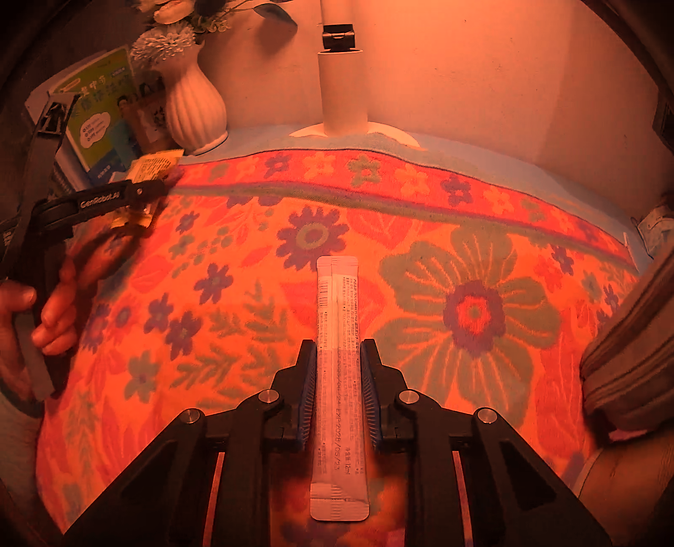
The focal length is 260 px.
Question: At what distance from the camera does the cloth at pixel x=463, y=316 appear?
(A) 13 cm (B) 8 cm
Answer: (A)

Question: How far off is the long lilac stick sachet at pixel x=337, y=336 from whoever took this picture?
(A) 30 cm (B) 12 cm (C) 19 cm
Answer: (B)

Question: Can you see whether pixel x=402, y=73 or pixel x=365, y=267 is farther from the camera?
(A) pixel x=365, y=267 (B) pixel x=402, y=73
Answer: (B)

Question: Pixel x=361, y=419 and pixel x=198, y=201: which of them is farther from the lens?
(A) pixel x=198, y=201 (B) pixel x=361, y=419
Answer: (A)

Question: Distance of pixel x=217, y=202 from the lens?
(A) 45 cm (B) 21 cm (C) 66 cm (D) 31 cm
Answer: (B)

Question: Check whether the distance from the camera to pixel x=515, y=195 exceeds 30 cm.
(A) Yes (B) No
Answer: (B)

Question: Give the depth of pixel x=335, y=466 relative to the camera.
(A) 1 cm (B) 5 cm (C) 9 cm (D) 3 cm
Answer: (C)

